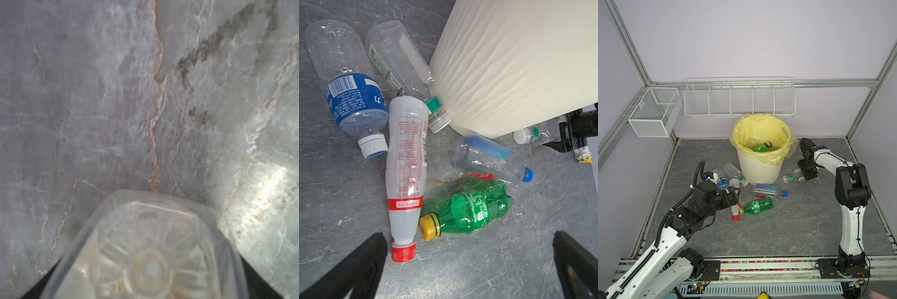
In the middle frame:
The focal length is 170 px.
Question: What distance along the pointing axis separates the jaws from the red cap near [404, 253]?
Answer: 3.0 inches.

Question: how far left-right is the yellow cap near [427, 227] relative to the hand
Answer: Left 2.0 inches.

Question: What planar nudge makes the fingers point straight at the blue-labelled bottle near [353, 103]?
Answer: Left 5.1 inches, then up 1.7 inches.

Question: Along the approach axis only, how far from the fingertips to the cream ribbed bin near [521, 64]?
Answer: 5.1 inches.

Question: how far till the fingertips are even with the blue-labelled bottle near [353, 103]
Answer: 5.3 inches.

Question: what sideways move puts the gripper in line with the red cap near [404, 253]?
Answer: Left 3.1 inches.

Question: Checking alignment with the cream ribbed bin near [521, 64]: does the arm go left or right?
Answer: Right.

